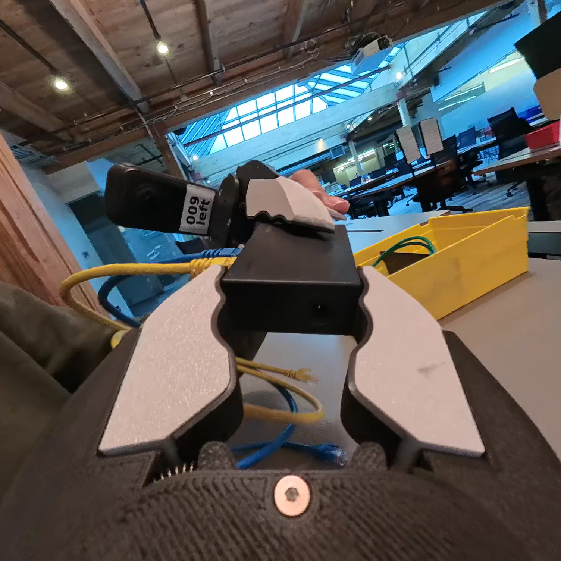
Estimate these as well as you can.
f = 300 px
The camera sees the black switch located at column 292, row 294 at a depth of 11.2 cm.
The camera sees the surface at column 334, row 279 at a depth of 11.1 cm.
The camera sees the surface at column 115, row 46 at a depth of 374.6 cm.
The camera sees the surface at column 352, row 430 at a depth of 7.5 cm.
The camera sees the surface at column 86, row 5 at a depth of 308.7 cm.
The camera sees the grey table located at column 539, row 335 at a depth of 32.6 cm.
